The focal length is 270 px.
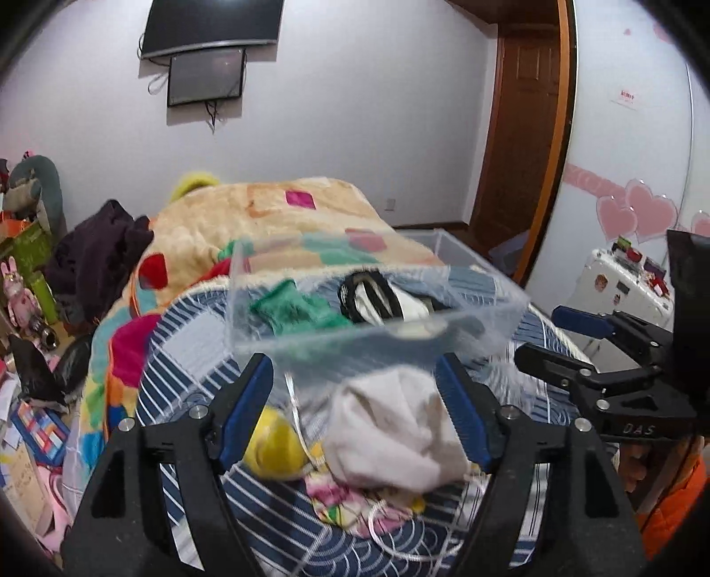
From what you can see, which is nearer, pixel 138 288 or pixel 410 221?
pixel 138 288

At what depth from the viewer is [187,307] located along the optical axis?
276mm

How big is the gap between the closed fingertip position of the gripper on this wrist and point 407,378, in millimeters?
30

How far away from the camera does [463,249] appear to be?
0.303 metres

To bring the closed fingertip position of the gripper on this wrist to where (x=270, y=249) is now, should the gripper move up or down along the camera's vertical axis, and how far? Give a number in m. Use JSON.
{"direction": "up", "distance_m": 0.076}

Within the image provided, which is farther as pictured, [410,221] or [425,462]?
[410,221]

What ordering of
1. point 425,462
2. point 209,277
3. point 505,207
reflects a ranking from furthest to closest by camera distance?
point 505,207 > point 209,277 > point 425,462

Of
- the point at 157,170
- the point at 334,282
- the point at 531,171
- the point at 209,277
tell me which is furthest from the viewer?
the point at 531,171

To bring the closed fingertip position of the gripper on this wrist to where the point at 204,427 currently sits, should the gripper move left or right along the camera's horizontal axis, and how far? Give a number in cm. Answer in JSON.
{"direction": "left", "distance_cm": 4.4}

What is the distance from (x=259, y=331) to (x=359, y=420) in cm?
16.1

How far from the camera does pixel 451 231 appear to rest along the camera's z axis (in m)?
2.312

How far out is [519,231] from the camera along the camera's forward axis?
1810 mm

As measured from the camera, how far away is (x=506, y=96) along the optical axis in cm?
152.8

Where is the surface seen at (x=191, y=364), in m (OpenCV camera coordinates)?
(-0.148, 0.070, 0.207)

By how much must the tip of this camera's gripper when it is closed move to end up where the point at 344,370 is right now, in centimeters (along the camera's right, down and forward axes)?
(-0.8, 2.5, 5.8)

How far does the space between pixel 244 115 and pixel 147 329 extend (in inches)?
49.96

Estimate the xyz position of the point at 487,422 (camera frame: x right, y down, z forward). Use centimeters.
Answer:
(3.9, 4.1, 6.7)

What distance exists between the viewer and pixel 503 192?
1870 mm

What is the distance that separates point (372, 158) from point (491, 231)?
3.867ft

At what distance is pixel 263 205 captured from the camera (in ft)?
2.270

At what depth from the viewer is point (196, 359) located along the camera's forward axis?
21.2 centimetres

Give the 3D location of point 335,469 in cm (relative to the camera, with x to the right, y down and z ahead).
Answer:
(-1.1, 9.9, 12.4)

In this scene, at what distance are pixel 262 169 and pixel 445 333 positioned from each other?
1490 millimetres

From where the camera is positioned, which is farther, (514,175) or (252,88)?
(514,175)

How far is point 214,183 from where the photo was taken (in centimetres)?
126.5

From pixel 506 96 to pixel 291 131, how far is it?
1.706 metres

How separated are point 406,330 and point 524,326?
0.709 feet
